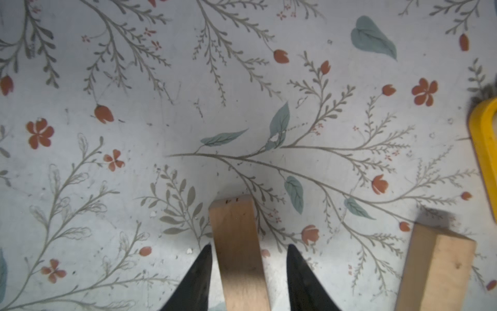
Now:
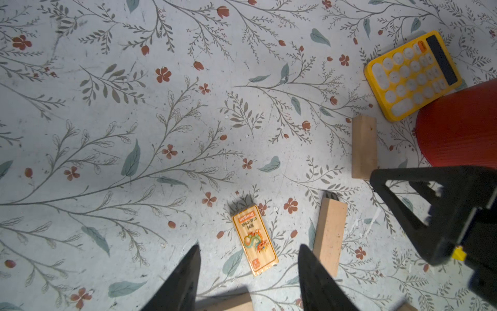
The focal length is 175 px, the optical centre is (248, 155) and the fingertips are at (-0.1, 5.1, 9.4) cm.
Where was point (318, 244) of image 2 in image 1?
out of view
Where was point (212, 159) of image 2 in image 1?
[125, 287]
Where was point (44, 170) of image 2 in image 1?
out of view
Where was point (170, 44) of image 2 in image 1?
[52, 70]
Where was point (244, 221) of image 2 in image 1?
out of view
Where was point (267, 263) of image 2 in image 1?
out of view
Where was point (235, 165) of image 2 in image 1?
[165, 299]
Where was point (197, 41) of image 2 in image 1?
[102, 63]
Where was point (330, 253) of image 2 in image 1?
out of view
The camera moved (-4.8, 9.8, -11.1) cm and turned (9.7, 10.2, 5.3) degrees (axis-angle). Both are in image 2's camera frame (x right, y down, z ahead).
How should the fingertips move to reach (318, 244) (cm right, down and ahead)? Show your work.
In image 1: out of view, so can't triangulate
Depth by eye ≈ 19.4 cm
Right of the camera ≈ 7.8 cm
Down from the camera ≈ 9.2 cm
From the fingertips = (right, down, depth) − fingertips = (7.8, 9.2, 19.4) − (-0.1, 5.1, 9.4) = (7.9, 4.1, 10.0) cm
Between the fingers? no
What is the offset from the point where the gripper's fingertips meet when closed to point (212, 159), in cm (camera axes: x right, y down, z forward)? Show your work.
In image 1: (125, 287)
Lens distortion: small
Without the rotation = (125, 287) rotated by (-9.7, -10.2, -5.3) degrees = (59, 390)
Parallax in y = 390 − 159 = 231 px
Pixels from centre = 390 − 155 = 235 px
Depth = (focal length × move down − pixels from centre × move ahead) ÷ parallax = (175 × 9.8 − 235 × (-11.1)) ÷ 231 = (1715 − (-2608.5)) ÷ 231 = 4323.5 ÷ 231 = 18.7 cm
Right of the camera = (x − centre x) × depth ÷ focal length = (212 − 248) × 18.7 ÷ 175 = -3.8 cm
Down from the camera = (y − centre y) × depth ÷ focal length = (159 − 155) × 18.7 ÷ 175 = 0.4 cm
From the fingertips = (right, down, depth) − fingertips = (-3.8, 0.4, 18.7) − (-0.1, 5.1, 9.4) = (-3.7, -4.7, 9.3) cm
Between the fingers? no
